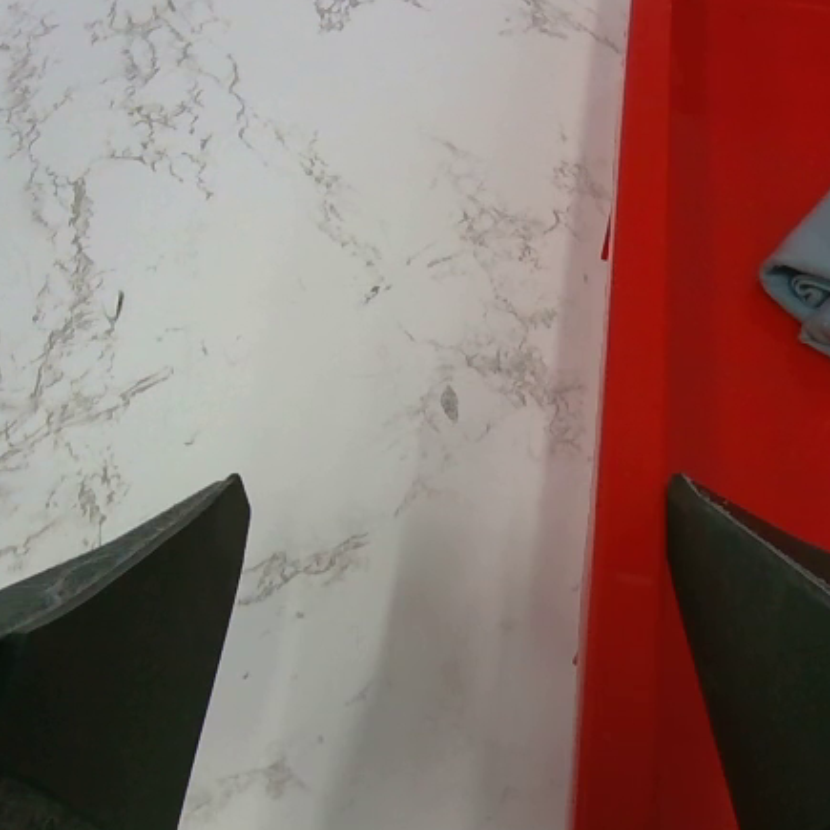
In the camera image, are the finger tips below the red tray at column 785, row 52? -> yes
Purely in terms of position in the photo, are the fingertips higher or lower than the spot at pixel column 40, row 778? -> higher
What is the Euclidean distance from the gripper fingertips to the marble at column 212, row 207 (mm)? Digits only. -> 201
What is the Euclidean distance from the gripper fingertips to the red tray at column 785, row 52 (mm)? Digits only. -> 319
